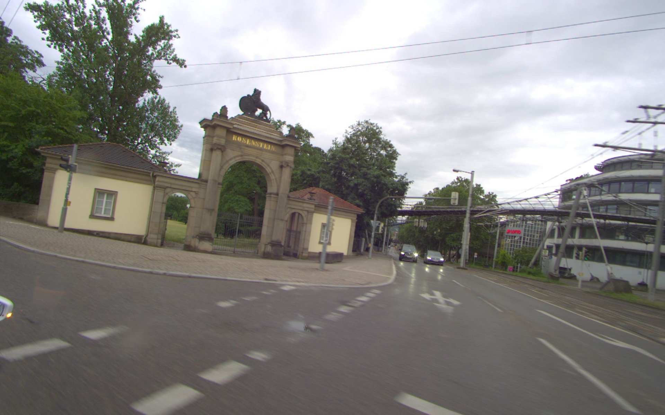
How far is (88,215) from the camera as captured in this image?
814 inches

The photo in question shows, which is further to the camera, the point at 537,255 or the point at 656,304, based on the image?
the point at 537,255

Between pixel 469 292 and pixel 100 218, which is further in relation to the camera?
pixel 100 218

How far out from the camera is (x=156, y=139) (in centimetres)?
3684

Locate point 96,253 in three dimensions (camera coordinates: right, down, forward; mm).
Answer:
(-5717, 858, 8218)

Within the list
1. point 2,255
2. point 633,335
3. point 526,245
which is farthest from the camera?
point 526,245

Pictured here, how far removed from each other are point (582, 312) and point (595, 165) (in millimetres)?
52442

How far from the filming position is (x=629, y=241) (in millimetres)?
42587

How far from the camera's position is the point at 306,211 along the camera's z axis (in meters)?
26.9

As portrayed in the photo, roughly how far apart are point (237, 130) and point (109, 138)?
18.3 meters

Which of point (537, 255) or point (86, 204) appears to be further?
point (537, 255)

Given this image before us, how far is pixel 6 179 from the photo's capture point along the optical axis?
22450 mm

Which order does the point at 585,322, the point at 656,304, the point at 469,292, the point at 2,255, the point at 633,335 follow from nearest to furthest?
the point at 2,255 < the point at 633,335 < the point at 585,322 < the point at 469,292 < the point at 656,304

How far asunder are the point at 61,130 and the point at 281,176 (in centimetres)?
1585

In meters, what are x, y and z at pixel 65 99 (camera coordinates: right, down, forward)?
(-22.16, -9.31, 28.17)

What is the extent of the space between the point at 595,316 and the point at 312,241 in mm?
21372

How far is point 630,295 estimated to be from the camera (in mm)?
19900

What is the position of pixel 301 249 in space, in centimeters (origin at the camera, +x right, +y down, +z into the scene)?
(-255, 247, 2689)

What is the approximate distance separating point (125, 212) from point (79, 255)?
15888mm

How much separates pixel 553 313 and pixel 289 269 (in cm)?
751

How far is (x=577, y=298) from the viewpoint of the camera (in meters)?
15.5

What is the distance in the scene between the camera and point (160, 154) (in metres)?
37.7

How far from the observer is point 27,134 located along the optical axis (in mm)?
22344
